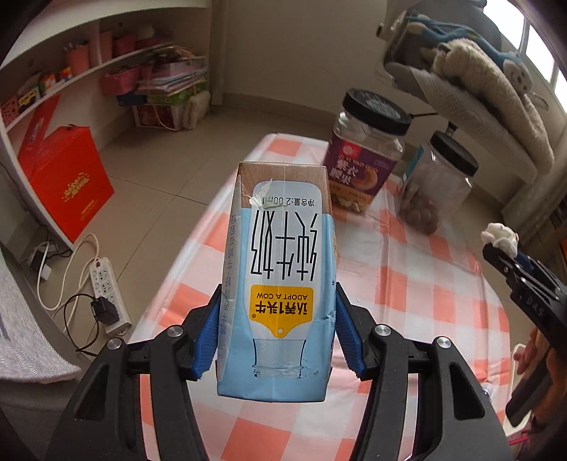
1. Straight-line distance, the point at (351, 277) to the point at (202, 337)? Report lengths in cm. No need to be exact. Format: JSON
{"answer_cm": 22}
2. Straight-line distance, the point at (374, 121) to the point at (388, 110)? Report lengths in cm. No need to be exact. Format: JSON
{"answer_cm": 4}
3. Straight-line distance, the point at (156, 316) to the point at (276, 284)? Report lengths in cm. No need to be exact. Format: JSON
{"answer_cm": 18}
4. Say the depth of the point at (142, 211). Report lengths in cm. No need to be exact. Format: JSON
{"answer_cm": 60}
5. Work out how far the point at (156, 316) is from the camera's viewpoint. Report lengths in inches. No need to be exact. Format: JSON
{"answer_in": 8}
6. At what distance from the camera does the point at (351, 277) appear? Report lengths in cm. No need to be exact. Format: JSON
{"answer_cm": 26}
